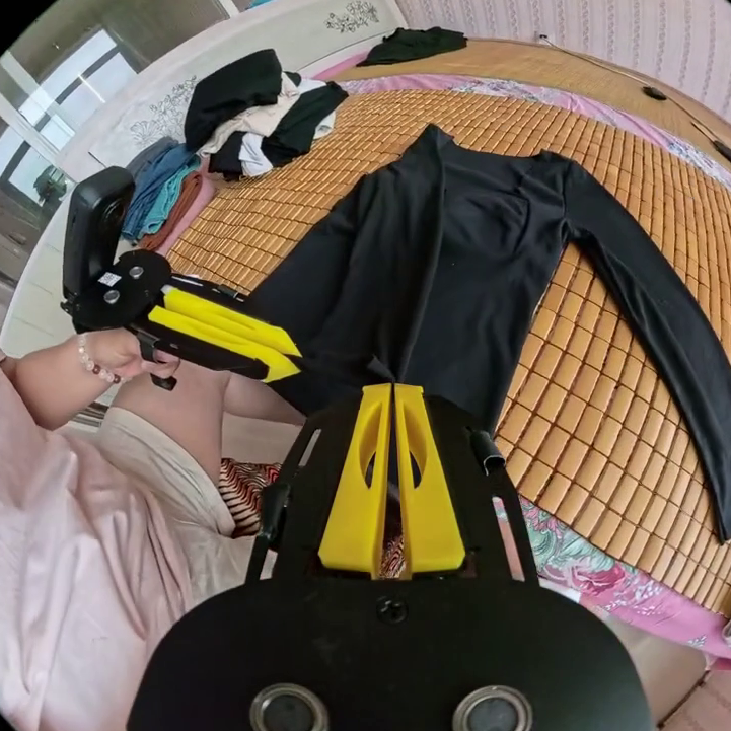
### Is the spot at (219, 358) more distant from the camera than 0.1 meters? Yes or no?
yes

### I'd like the distance from the camera to the spot at (627, 279). I need it in m. Number only.
0.244

### What is the distance between the camera and the spot at (215, 420) (m)? Number only.
0.423

### What distance separates the spot at (241, 529) from the camera (m)? Number only.
0.327

### What depth does the camera see the spot at (536, 179) at (m)? Number only.
0.346

### Roughly how much farther back than the spot at (541, 278) is the spot at (442, 141) (m)? Number only.
0.142

